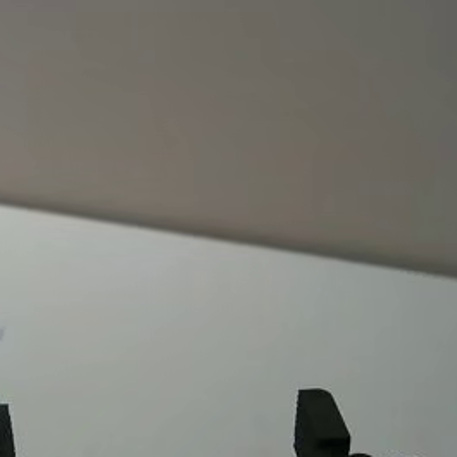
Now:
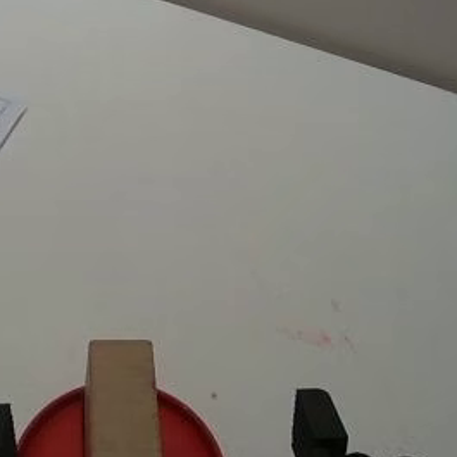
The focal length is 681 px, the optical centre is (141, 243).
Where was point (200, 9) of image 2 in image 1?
[134, 224]
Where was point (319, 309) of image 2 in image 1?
[253, 456]
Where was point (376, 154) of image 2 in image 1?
[286, 321]
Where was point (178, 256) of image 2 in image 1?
[136, 430]
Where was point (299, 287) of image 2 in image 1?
[235, 440]
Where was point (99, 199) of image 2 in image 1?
[68, 393]
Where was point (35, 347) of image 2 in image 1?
out of view
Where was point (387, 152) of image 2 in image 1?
[294, 318]
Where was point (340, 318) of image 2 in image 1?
out of view
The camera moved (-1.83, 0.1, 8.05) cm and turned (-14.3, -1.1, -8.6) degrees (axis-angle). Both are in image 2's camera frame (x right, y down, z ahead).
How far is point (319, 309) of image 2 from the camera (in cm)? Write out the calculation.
Match in image 1: (253, 456)
Lens distortion: small
Corrected for the turn = (253, 456) rotated by (14.3, 1.1, 8.6) degrees = (242, 295)
Parallax in x = 242 − 319 = -77 px
Pixels from centre = 242 − 141 = 101 px
Depth = (focal length × move right − pixels from centre × move ahead) / parallax = (681 × (-1.83) − 101 × 8.05) / (-77) = (-1246.23 − 813.05) / (-77) = -2059.28 / (-77) = 26.7 cm
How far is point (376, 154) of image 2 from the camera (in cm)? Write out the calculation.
Match in image 1: (286, 321)
Lens distortion: small
Corrected for the turn = (286, 321) rotated by (14.3, 1.1, 8.6) degrees = (299, 173)
Parallax in x = 299 − 376 = -77 px
Pixels from centre = 299 − 141 = 158 px
Depth = (focal length × move right − pixels from centre × move ahead) / parallax = (681 × (-1.83) − 158 × 8.05) / (-77) = (-1246.23 − 1271.9) / (-77) = -2518.13 / (-77) = 32.7 cm
